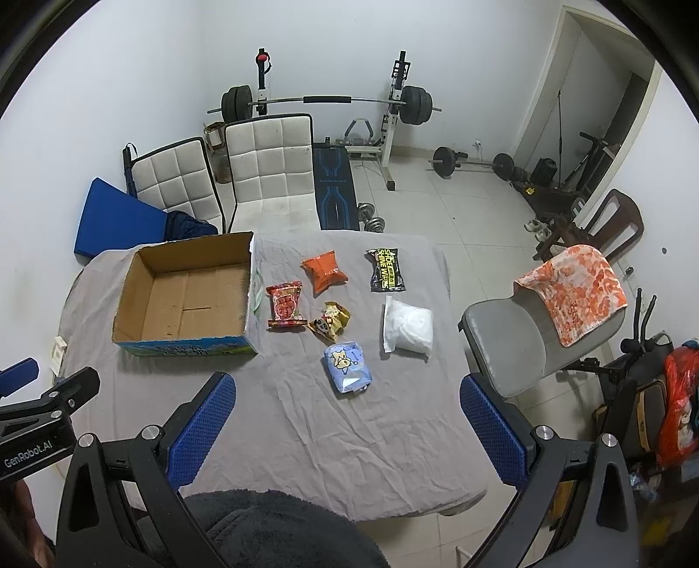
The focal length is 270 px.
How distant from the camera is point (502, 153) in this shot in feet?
7.319

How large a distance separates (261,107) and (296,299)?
67.10 inches

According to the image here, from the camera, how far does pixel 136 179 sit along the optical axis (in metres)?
0.834

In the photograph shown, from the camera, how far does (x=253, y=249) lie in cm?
53.9

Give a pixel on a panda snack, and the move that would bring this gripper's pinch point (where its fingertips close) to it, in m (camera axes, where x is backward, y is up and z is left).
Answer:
[330,322], offset (-0.412, -0.014, 0.034)

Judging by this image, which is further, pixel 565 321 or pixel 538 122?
pixel 538 122

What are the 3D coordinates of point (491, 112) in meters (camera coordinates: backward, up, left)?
(-1.813, 1.740, -1.359)

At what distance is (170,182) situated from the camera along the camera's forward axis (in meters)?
0.934

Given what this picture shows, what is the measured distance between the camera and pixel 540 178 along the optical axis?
2289 millimetres

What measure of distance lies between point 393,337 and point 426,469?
284mm

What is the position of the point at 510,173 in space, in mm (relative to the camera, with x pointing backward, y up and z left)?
(-2206, 1284, -1701)

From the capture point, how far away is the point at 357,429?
0.471 meters

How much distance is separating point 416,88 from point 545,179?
2.002 meters

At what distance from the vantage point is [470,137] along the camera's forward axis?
2091 millimetres

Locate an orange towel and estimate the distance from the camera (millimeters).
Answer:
(572, 293), 760 millimeters

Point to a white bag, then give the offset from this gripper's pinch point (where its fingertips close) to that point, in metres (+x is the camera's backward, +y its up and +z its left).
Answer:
(407, 324), offset (-0.414, -0.020, -0.124)

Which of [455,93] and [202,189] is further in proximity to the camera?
[455,93]

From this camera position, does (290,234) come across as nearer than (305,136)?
Yes

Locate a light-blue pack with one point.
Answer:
[347,365]

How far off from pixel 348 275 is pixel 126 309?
555 millimetres

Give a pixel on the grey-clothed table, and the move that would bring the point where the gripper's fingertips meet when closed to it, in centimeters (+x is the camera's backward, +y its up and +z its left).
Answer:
(332, 433), offset (-33.5, -22.0, 2.8)

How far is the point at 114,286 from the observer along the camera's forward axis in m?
0.568
